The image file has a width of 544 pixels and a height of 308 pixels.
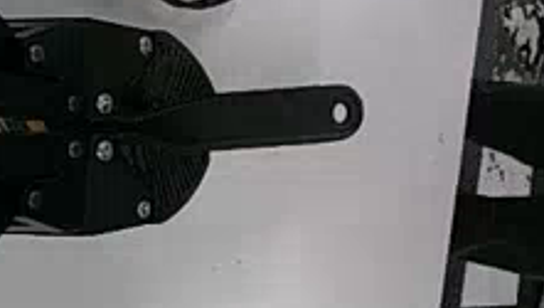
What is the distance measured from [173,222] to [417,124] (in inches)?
8.19

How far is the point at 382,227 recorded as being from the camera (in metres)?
0.394

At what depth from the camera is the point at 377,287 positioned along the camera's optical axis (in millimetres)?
395

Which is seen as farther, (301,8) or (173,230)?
(301,8)

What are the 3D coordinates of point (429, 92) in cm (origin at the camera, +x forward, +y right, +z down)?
(41.8, 12.8, -5.0)

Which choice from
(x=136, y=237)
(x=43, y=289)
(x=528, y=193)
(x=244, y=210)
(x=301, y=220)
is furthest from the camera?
(x=528, y=193)

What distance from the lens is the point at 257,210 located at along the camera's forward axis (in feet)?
1.072

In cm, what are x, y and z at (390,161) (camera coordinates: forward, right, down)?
(39.4, 8.9, 0.6)

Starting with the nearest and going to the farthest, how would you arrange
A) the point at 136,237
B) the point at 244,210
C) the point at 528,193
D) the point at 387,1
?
the point at 136,237, the point at 244,210, the point at 387,1, the point at 528,193

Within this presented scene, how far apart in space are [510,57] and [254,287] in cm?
186.5

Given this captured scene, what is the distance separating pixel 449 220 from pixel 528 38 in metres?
1.830

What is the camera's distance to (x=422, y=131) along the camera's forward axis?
0.415 m

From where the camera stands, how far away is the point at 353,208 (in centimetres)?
37.5

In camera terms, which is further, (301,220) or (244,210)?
(301,220)

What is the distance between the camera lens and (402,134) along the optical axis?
0.402 meters

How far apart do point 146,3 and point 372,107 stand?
0.173m

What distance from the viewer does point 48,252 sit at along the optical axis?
262 mm

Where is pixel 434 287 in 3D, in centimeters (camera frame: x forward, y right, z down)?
(43.5, 13.6, 11.1)

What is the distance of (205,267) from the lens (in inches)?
12.18

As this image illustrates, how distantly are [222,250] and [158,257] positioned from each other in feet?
0.122

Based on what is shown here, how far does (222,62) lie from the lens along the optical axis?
30.7 cm

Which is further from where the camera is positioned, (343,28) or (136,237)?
(343,28)

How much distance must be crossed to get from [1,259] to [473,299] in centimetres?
180.8
